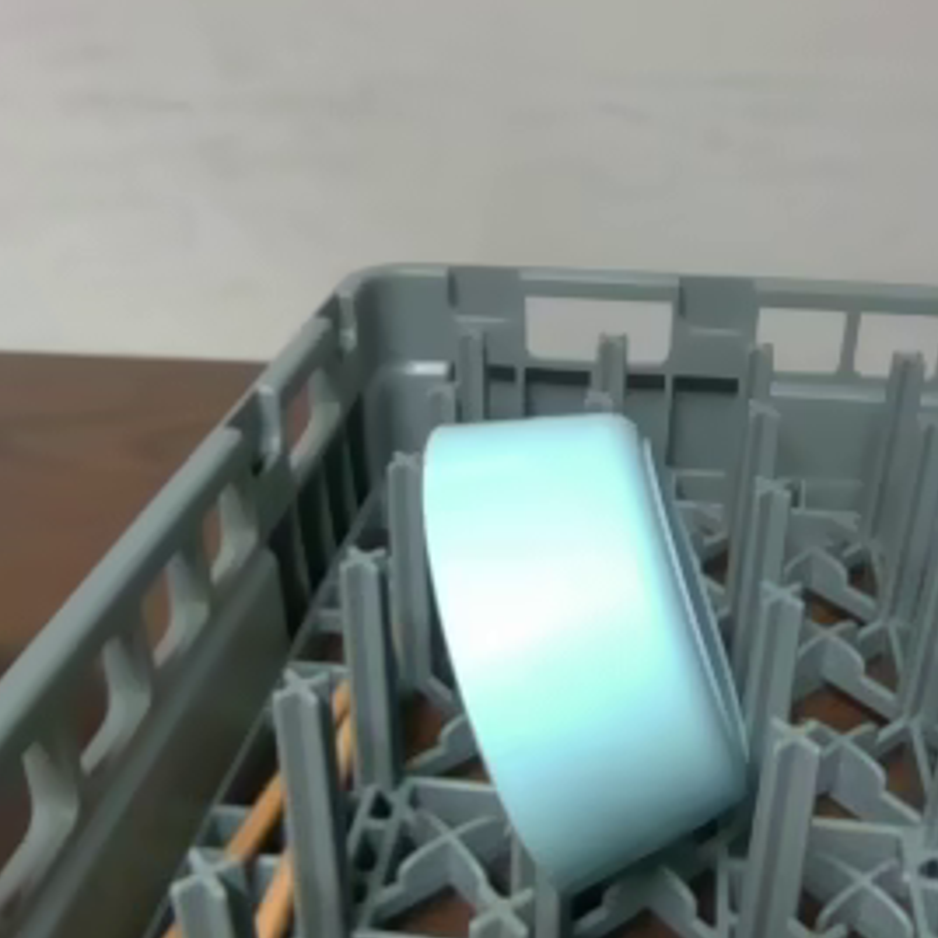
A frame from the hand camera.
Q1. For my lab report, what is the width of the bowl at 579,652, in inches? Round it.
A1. Around 2 inches, I'd say.

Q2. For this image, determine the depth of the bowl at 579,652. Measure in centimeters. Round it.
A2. The bowl at 579,652 sits about 23 centimeters away.

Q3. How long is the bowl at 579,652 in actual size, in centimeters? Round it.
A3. Roughly 10 centimeters.

